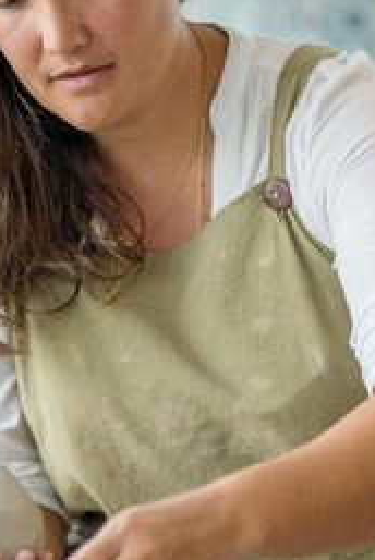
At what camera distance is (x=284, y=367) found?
5.37ft

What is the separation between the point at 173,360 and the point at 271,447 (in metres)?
0.12

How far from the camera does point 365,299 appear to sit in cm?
153

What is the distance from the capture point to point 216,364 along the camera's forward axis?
5.43ft

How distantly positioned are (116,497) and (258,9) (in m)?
1.12

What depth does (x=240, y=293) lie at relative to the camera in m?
1.66

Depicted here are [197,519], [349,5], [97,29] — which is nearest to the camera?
[197,519]

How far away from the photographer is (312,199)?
5.36 ft

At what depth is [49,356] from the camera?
5.59 ft

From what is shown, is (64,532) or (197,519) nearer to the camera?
(197,519)

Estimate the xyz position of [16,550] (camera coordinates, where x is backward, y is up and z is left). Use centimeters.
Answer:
(-150, -22, 14)

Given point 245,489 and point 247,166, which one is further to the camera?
point 247,166

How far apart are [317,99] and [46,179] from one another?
0.27 meters

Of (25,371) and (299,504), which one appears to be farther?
(25,371)

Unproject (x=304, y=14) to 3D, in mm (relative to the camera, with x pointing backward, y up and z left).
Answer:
(-2640, 377, -165)

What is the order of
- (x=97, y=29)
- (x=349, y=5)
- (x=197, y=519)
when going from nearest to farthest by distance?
1. (x=197, y=519)
2. (x=97, y=29)
3. (x=349, y=5)

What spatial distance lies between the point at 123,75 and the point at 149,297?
0.70 ft

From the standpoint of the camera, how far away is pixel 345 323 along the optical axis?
1653mm

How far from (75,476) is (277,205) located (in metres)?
0.30

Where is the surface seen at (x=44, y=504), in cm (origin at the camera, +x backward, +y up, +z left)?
(-173, -21, 13)

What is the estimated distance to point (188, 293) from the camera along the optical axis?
1672 millimetres

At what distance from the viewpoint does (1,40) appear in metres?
1.60

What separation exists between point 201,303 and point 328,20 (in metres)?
1.07
